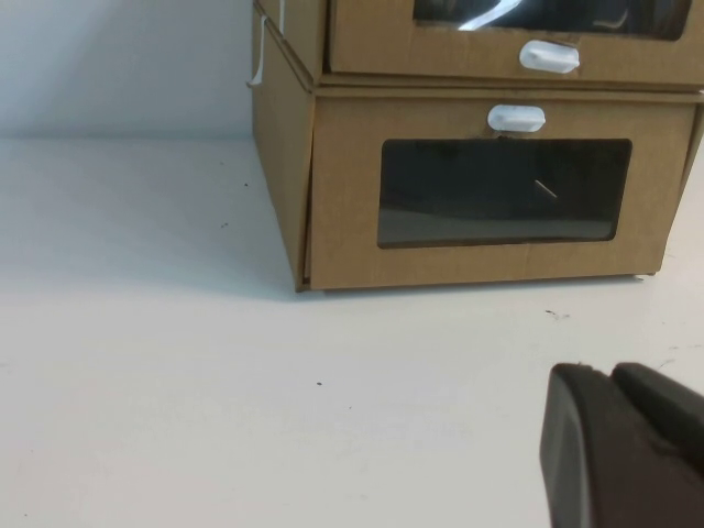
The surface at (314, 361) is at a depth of 40.6 cm.
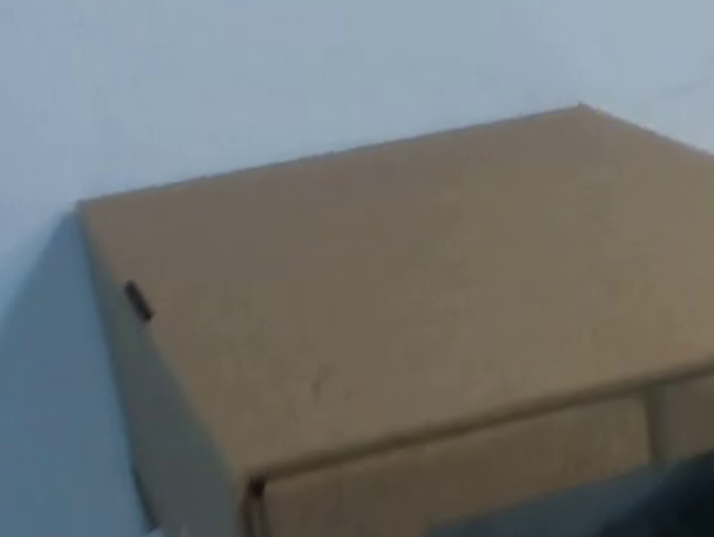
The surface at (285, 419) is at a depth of 46.7 cm.
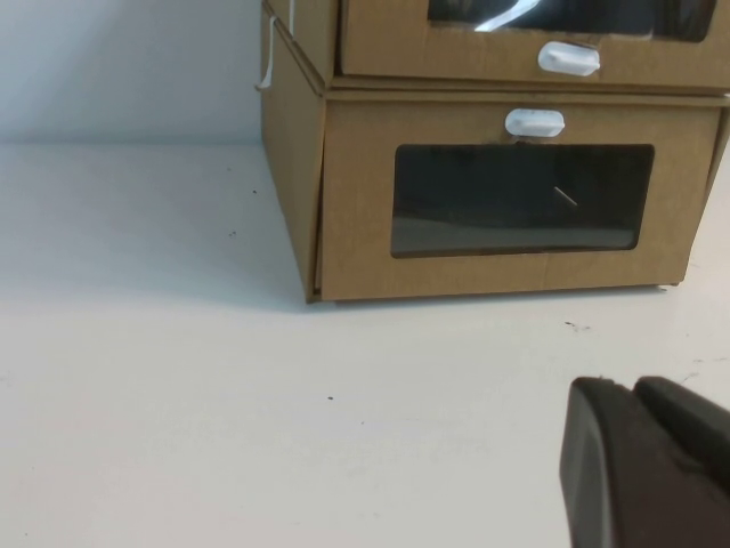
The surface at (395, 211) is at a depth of 44.9 cm.
